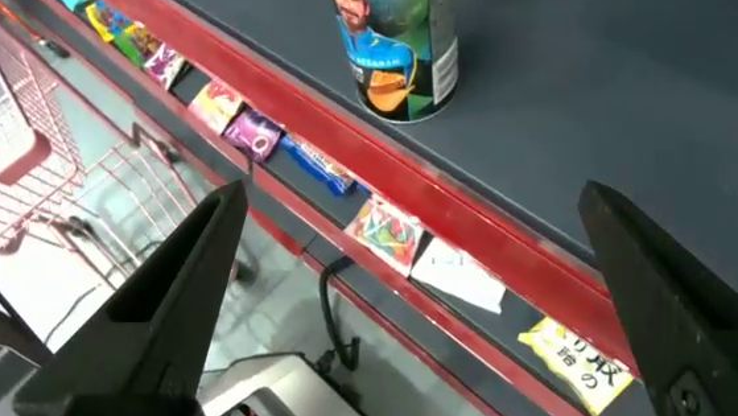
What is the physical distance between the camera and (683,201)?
0.754ft

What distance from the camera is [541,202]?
9.41 inches

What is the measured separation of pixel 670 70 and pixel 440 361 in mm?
858

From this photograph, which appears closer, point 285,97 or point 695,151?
point 695,151

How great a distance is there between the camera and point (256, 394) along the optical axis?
3.120 ft

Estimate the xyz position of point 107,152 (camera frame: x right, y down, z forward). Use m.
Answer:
(-0.908, -0.193, 1.542)

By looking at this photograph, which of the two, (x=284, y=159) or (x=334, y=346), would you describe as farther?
(x=334, y=346)

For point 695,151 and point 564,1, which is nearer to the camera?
point 695,151

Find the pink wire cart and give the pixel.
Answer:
(34, 145)

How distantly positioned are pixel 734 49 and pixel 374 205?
50.4 cm

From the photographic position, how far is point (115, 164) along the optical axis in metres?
1.53

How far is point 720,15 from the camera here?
280mm

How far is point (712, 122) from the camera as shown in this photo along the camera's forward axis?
0.25m

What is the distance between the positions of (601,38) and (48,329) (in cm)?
168.1

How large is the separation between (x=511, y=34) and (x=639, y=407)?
52.5 cm

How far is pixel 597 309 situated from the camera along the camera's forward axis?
0.22m

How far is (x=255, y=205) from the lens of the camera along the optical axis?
4.180 ft

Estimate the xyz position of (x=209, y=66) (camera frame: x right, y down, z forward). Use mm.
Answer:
(-137, -121, 380)
